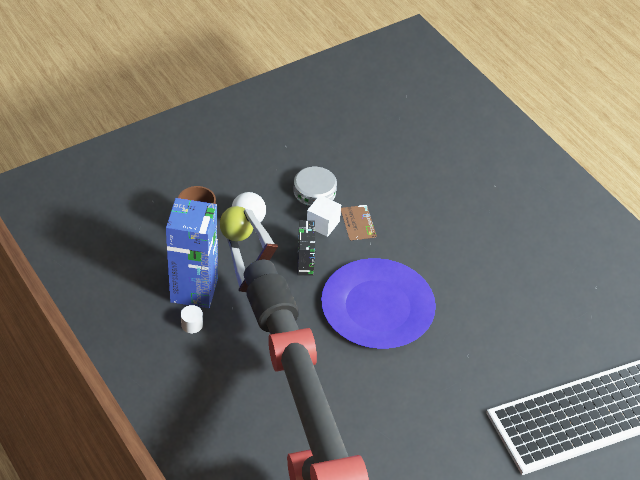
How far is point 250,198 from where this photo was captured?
7.510 feet

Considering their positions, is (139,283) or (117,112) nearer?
(139,283)

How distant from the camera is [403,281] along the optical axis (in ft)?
7.381

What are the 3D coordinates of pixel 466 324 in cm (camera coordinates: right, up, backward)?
(26.9, -15.5, -220.3)

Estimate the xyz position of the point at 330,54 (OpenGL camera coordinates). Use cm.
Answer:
(2.3, 41.4, -268.0)

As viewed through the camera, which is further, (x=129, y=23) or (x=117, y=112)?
(x=129, y=23)

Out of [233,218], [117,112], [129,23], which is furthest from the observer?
[129,23]

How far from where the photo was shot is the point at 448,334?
7.171ft

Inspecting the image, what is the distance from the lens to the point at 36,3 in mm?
3799

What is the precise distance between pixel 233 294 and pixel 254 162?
0.345 m

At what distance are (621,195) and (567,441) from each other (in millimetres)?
1496

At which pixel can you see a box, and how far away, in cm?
[192, 252], 208.2 cm

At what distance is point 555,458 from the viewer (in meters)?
2.010

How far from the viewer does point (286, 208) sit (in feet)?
7.767

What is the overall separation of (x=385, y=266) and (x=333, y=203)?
16.3cm

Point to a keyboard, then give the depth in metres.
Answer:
(570, 418), 2.061 metres

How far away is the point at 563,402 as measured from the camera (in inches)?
81.94

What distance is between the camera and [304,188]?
2.358m

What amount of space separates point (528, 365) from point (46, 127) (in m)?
1.813
